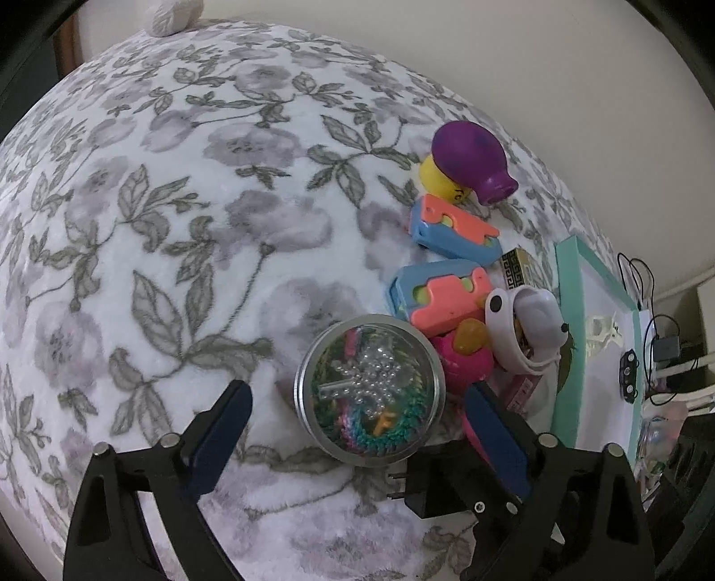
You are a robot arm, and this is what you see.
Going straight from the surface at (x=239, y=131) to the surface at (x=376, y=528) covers 0.293 m.
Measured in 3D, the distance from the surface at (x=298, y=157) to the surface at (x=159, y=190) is 0.104 m.
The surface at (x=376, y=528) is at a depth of 0.122 m.
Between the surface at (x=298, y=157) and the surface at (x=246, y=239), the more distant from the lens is the surface at (x=298, y=157).
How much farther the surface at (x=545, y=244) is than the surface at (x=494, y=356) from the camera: 0.093 m.
